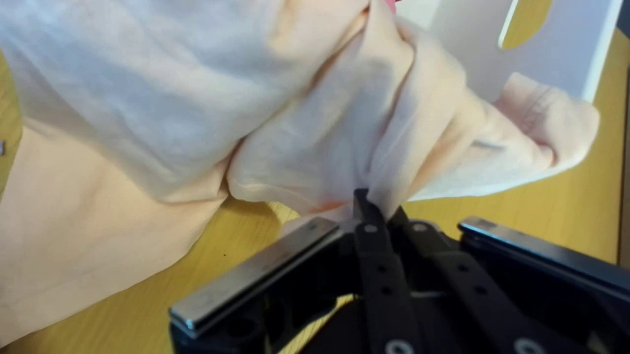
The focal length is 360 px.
Query: How far from the camera would you say the spot at (160, 76) is?
Options: 6.7 centimetres | 13.6 centimetres
Result: 13.6 centimetres
Query: Range to the spot at (429, 253)?
Options: 10.6 centimetres | 22.7 centimetres | 48.9 centimetres
Result: 10.6 centimetres
Query: i need the depth for the spot at (500, 330)
Options: 13.3 centimetres | 24.0 centimetres | 4.0 centimetres | 7.3 centimetres
Result: 7.3 centimetres
Query: the depth at the spot at (489, 231)?
Options: 11.8 centimetres | 8.0 centimetres
Result: 11.8 centimetres
Query: Is it more than 40 centimetres from the camera to the spot at (557, 56)?
Options: Yes | No
Result: No
